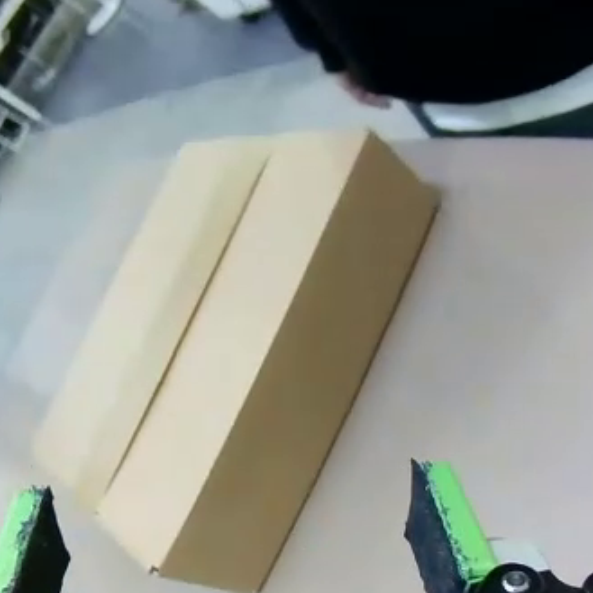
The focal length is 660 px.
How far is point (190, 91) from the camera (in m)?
2.96
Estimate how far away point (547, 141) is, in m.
0.44
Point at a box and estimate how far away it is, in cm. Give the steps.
Pixel: (199, 410)
Edges: (130, 550), (336, 133)
Span in the image = √((336 − 130)² + (550 − 133)²) = 465 px
Actual span ≈ 33.5 cm
Depth = focal length × actual span / span in the image = 660 × 33.5 / 465 = 47.5 cm
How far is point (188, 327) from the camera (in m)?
0.50
